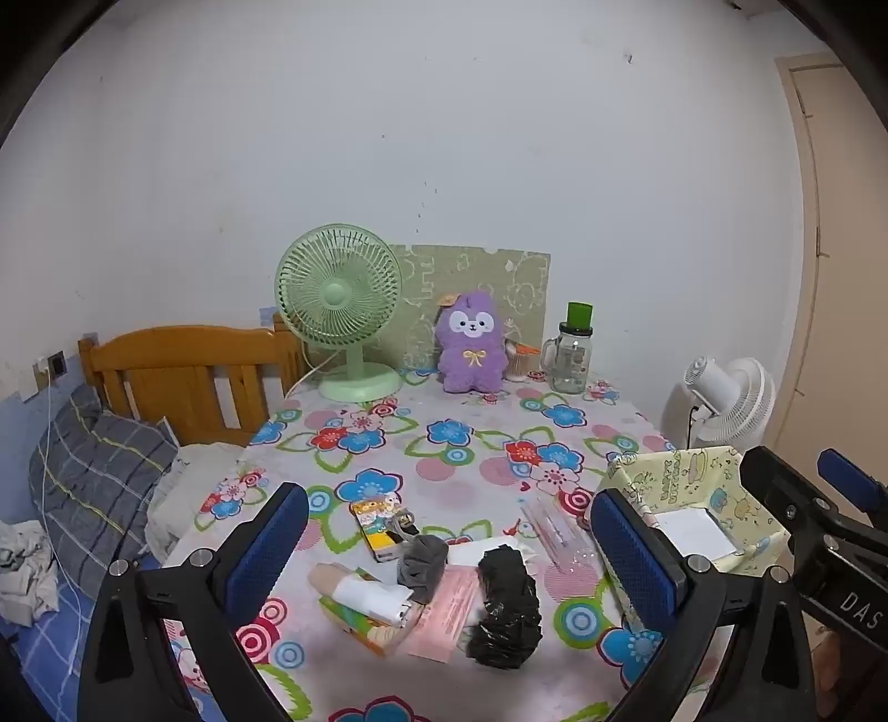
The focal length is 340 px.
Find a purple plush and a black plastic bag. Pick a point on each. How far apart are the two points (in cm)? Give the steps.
Purple plush: pixel (470, 327), depth ≈ 68.3 cm
Black plastic bag: pixel (506, 635), depth ≈ 20.1 cm
Difference in the image plane ≈ 30.4 cm
Depth difference = 68.3 − 20.1 = 48.2 cm
Total distance = √(difference in the image plane² + depth difference²) = √(30.4² + 48.2²) = 57.0 cm
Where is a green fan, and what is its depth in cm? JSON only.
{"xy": [337, 284], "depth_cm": 50.2}
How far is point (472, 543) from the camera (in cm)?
30.7
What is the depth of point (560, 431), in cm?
54.9
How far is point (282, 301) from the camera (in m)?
0.522
